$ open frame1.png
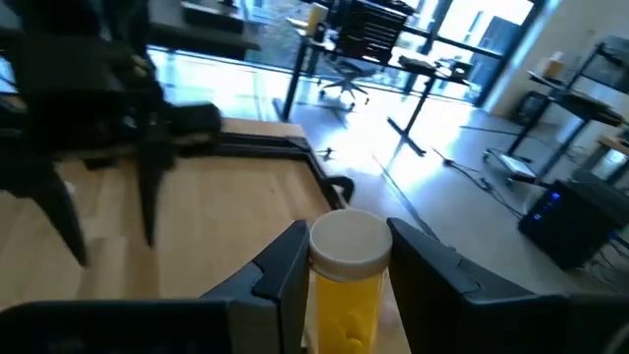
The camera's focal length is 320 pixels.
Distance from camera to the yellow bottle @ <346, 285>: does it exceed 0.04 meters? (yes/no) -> yes
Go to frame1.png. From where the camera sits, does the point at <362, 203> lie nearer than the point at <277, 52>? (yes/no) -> yes
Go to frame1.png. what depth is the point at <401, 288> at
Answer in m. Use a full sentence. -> The depth of the point at <401, 288> is 0.1 meters.
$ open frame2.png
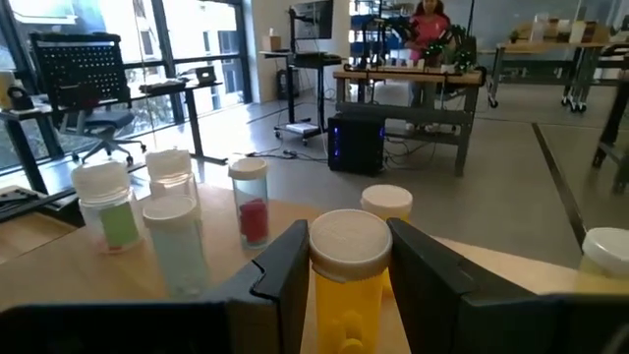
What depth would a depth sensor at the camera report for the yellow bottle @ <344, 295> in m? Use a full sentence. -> The z-distance from the camera to the yellow bottle @ <344, 295> is 0.1 meters.
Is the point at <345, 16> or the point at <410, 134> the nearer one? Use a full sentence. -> Checking the point at <345, 16> against the point at <410, 134>, the one with less depth is the point at <410, 134>.
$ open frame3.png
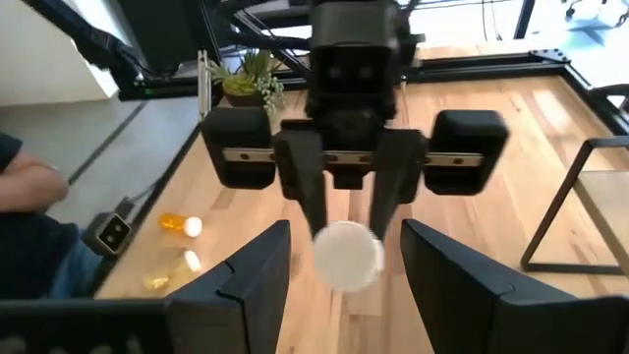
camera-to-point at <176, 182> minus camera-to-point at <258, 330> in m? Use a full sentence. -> Subtracting the depth of the point at <258, 330> from that of the point at <176, 182> gives 0.5 meters.
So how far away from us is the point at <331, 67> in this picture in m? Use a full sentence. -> The point at <331, 67> is at a depth of 0.2 meters.
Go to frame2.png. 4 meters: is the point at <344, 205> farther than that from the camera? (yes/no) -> no
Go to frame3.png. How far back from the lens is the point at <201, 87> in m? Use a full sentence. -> Relative to the camera, the point at <201, 87> sits at a depth of 0.7 meters.
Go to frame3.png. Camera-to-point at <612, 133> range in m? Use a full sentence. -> The distance between the camera and the point at <612, 133> comes out to 0.5 meters.
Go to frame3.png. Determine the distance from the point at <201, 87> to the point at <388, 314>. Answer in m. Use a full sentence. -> Going straight from the point at <201, 87> to the point at <388, 314> covers 0.6 meters.
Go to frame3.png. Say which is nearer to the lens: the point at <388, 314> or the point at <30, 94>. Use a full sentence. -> Looking at the point at <388, 314> and the point at <30, 94>, the camera sits closer to the point at <388, 314>.
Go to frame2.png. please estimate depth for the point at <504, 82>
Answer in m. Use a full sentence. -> The point at <504, 82> lies at roughly 5.5 meters from the camera.
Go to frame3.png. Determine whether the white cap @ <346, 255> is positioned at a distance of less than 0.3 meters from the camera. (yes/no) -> yes
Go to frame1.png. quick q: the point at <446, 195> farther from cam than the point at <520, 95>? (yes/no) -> no
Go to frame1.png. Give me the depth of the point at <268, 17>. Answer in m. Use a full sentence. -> In camera coordinates, the point at <268, 17> has a depth of 3.5 meters.
